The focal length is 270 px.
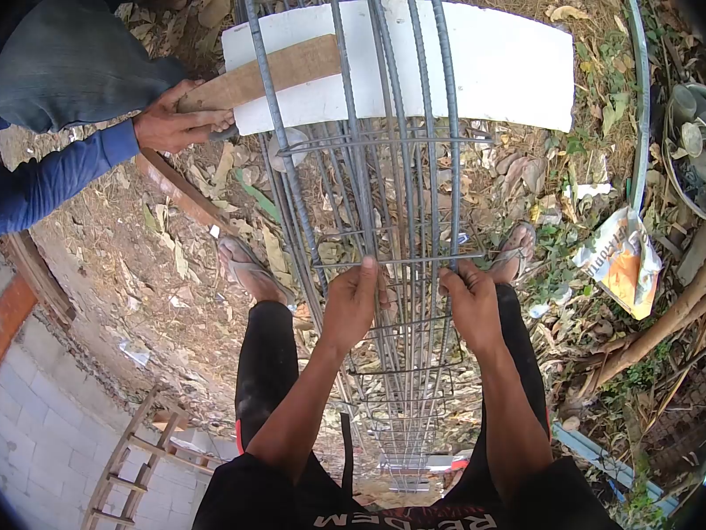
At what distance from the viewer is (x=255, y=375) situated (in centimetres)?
46.0

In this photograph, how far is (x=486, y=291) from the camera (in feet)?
1.03

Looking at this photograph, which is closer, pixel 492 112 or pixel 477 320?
pixel 477 320

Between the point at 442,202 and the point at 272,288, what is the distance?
19.01 inches

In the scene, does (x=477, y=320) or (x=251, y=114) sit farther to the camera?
(x=251, y=114)

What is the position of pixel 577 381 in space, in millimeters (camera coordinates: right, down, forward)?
(922, 479, 753)

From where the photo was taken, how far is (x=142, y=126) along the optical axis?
270 mm

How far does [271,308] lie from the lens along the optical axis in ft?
2.18

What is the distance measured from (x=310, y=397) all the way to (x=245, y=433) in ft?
0.52

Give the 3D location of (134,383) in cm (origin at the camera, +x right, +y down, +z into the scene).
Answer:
(-181.5, 98.9, 155.7)

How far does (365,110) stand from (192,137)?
262 millimetres

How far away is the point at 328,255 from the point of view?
2.140ft

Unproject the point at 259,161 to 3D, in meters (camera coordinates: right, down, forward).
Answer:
(-0.200, -0.221, 0.527)

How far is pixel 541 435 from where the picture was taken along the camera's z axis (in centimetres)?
23.5

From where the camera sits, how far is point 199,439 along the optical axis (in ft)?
6.30

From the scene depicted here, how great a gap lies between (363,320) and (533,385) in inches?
12.95

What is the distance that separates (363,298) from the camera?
1.104ft

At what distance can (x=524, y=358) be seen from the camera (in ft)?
1.31

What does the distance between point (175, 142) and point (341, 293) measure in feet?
1.06

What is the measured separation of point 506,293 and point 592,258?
1.079 feet
